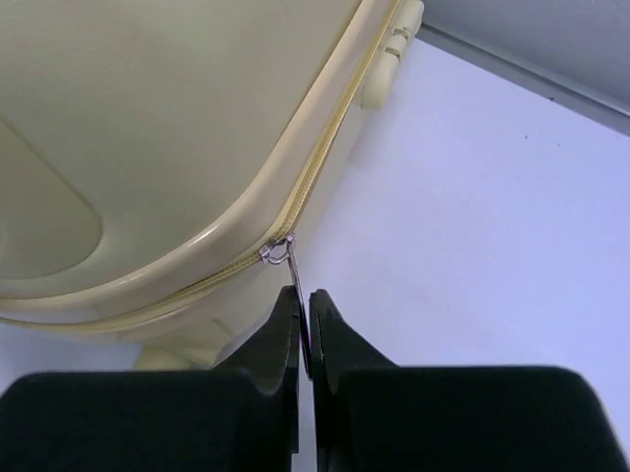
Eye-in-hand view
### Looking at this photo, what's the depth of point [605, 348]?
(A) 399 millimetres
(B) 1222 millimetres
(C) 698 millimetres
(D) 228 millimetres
D

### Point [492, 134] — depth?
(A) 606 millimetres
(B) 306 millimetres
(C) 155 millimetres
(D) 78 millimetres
B

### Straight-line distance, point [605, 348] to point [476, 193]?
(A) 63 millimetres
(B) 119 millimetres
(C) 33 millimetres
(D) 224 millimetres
B

